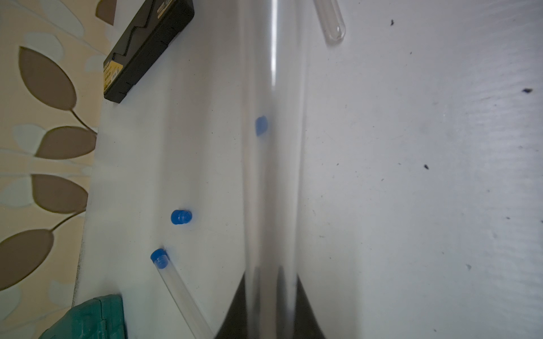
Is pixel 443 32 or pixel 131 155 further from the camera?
pixel 131 155

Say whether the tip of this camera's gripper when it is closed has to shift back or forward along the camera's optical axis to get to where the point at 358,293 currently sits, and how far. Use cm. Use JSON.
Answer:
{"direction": "forward", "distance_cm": 3.5}

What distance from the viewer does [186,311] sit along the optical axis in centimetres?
21.2

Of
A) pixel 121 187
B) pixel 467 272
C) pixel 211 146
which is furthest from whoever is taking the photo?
pixel 121 187

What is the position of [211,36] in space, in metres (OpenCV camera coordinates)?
(-0.080, -0.167, 0.252)

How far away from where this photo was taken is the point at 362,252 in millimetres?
132

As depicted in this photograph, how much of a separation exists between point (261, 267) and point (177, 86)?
0.857ft

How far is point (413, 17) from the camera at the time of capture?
5.22 inches

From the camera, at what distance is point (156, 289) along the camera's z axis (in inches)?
9.68

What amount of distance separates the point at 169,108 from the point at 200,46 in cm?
9.5

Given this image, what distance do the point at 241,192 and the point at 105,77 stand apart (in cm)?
39.5

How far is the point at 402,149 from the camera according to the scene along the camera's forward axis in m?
0.127

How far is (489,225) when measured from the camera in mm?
103

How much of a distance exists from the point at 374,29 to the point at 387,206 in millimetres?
125

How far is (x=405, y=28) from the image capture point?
0.134 meters

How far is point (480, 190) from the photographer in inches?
4.18

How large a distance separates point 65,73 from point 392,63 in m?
0.621

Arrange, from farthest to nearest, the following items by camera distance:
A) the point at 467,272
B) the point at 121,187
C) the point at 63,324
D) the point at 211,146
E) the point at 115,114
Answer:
the point at 115,114 → the point at 121,187 → the point at 63,324 → the point at 211,146 → the point at 467,272

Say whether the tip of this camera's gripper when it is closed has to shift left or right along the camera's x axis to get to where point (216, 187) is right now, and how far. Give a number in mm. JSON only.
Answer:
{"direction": "left", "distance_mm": 61}

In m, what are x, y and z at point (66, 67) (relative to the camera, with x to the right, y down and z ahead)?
(-0.453, -0.211, 0.418)

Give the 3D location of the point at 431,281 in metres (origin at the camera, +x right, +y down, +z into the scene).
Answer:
(0.095, 0.062, 0.112)

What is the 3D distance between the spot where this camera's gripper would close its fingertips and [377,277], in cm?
7.9

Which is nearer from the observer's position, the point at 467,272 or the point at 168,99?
the point at 467,272

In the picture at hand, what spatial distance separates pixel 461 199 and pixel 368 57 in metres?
0.109

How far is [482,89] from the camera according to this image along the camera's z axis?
0.363 feet

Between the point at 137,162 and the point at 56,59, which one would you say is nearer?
the point at 137,162

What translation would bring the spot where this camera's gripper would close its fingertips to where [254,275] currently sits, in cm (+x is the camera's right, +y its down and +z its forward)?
(-1.5, 3.9, 7.5)
